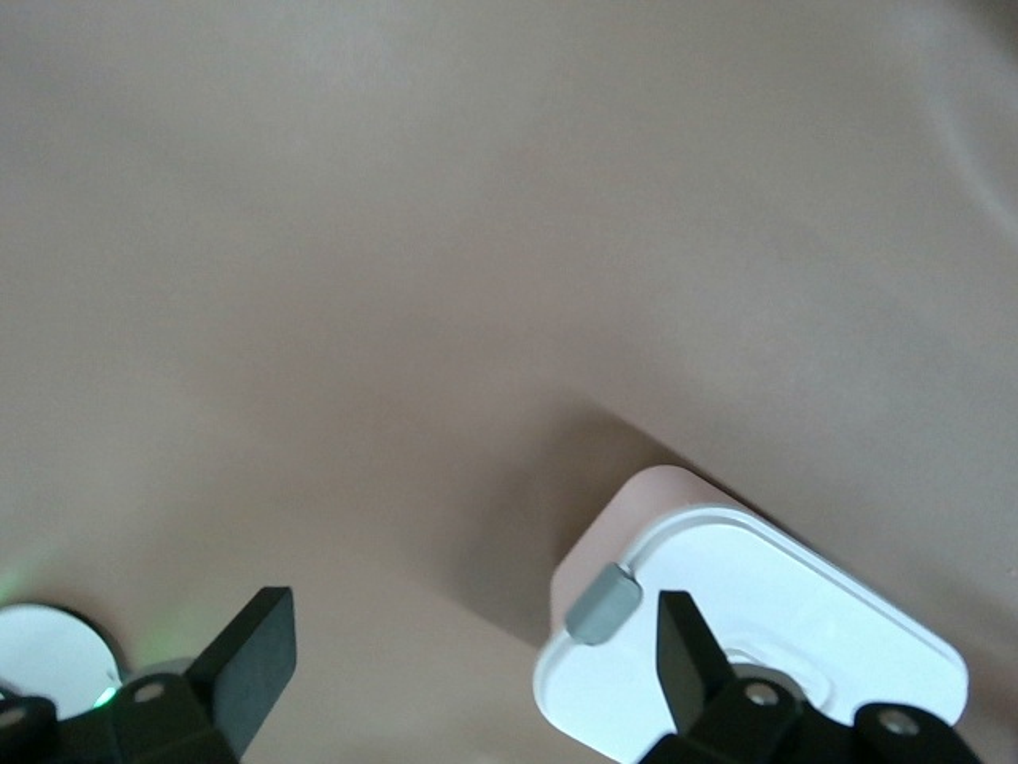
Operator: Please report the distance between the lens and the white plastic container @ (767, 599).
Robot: 463 millimeters.
